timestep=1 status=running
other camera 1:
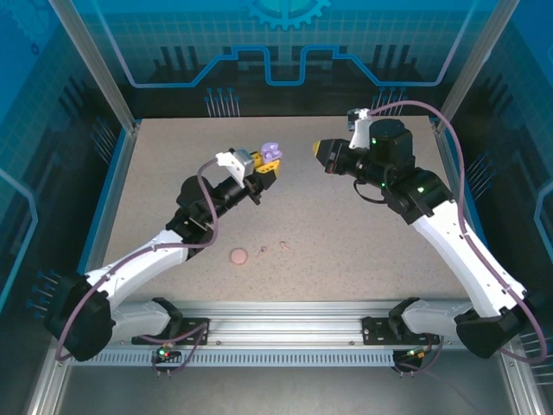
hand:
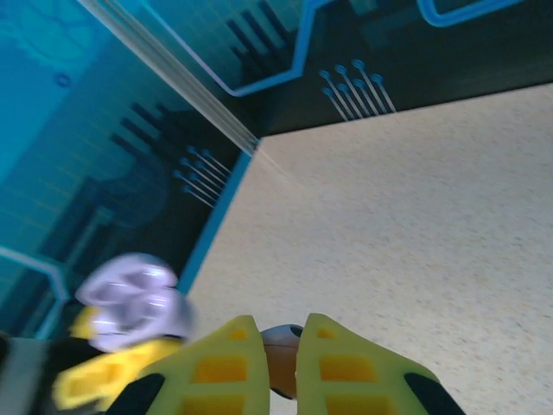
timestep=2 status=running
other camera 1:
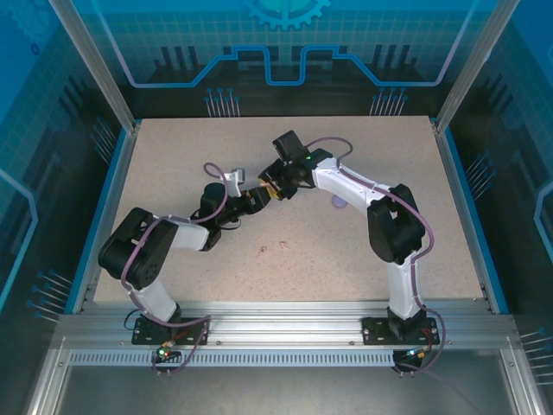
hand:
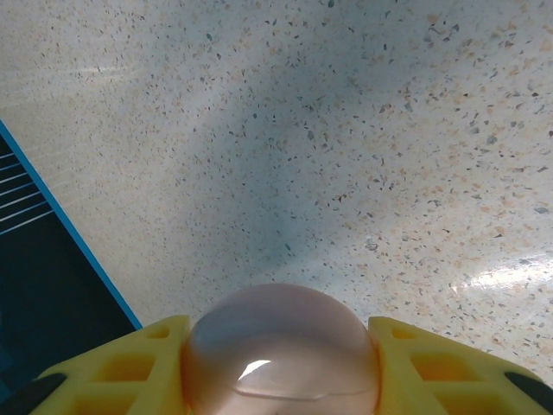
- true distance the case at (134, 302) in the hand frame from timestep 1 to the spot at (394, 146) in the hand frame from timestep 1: 22.0in
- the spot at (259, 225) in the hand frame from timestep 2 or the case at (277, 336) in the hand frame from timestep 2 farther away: the spot at (259, 225) in the hand frame from timestep 2
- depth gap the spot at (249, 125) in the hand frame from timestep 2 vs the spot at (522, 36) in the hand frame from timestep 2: 3.7in
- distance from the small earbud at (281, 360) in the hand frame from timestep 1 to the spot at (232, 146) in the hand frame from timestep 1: 35.2in
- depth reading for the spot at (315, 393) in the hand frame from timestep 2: 2.8in
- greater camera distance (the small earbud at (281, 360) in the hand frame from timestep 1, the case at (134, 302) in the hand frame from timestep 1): the case
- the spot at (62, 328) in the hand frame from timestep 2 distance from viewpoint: 20.8in
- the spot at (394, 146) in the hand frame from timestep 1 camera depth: 24.2in
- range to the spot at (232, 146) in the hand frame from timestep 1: 37.3in
